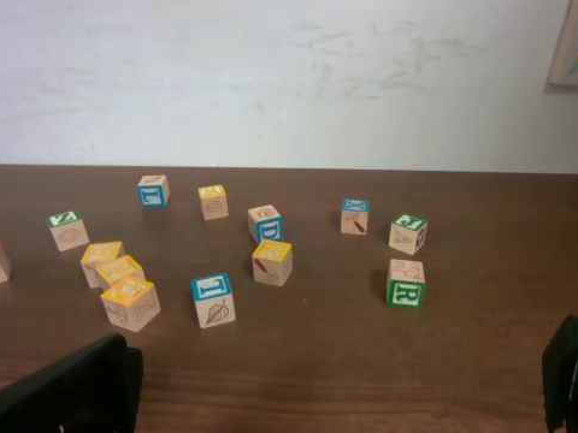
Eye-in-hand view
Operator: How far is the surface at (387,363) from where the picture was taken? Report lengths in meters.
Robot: ~0.294 meters
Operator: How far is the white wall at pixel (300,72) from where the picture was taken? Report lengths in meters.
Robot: ~0.557 meters
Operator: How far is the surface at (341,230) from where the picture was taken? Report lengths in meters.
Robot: ~0.458 meters
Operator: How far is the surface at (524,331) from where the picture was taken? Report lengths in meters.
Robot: ~0.316 meters
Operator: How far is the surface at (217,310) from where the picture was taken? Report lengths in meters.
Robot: ~0.330 meters
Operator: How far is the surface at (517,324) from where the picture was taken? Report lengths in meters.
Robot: ~0.323 meters
